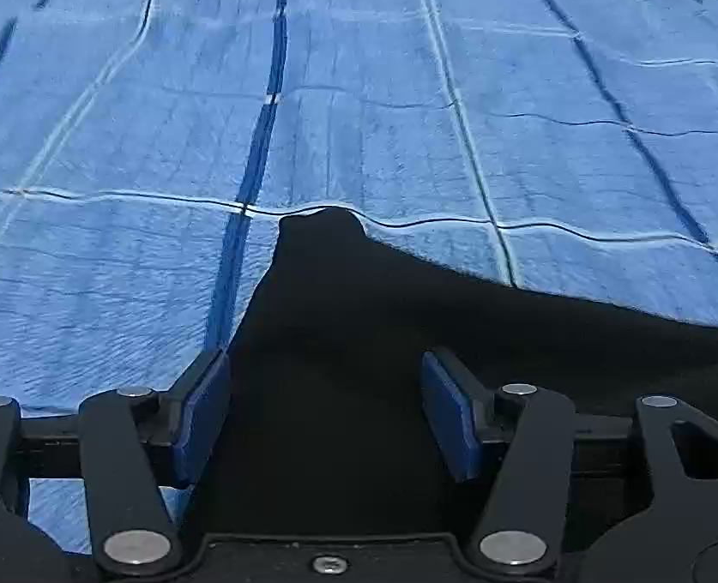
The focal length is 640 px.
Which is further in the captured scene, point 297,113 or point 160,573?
point 297,113

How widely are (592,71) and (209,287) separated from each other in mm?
291

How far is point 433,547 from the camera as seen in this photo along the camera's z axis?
0.217 feet

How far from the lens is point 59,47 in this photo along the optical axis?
375 mm

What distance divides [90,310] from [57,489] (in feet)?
0.245

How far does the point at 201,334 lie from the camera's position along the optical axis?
0.683 feet

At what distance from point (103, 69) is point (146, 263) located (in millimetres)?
189

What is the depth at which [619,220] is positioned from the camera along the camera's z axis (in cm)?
26.9

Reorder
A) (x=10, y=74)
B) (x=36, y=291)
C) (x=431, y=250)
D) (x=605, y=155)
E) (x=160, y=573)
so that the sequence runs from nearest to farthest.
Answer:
(x=160, y=573)
(x=36, y=291)
(x=431, y=250)
(x=605, y=155)
(x=10, y=74)

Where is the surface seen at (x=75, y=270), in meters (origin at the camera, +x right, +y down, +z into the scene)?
(-0.107, -0.006, 0.226)

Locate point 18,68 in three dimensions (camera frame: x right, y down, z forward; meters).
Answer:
(-0.221, -0.139, 0.354)

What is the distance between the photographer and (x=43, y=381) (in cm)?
18.7

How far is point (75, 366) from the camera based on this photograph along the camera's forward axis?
0.194 meters

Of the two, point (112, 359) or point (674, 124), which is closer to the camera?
point (112, 359)

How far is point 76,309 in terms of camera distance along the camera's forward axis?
8.33 inches

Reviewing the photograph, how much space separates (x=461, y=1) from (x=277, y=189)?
0.844ft

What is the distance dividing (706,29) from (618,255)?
353 millimetres

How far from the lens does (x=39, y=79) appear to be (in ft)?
1.124

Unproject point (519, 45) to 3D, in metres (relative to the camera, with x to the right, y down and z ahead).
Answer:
(0.108, -0.160, 0.391)

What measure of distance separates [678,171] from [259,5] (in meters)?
0.310

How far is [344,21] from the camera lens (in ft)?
1.318

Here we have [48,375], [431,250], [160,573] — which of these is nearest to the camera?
[160,573]

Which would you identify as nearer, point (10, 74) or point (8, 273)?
point (8, 273)
